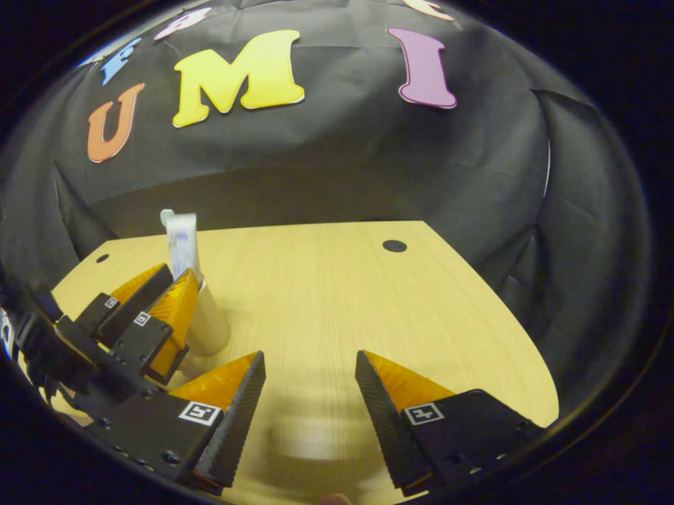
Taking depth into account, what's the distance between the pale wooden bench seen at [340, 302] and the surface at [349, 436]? 206 millimeters
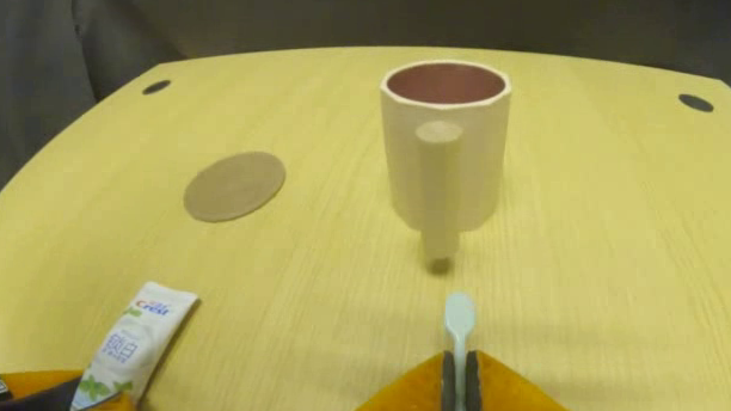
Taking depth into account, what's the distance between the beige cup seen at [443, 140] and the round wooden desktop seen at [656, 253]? 175 millimeters
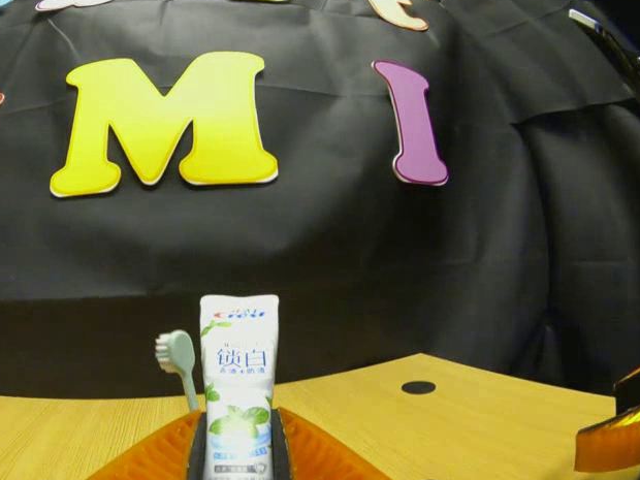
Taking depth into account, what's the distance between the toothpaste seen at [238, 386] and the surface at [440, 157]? 601 millimeters
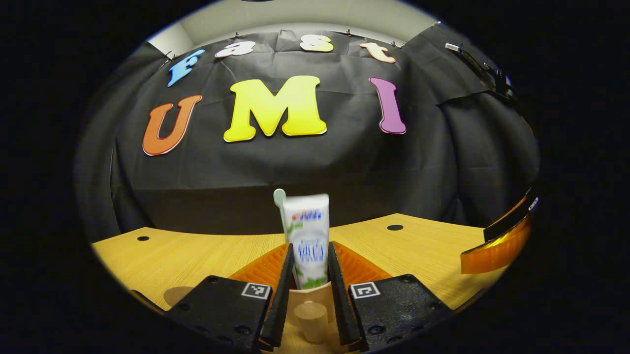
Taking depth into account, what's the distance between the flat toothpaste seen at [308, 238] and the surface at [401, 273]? 178 millimeters
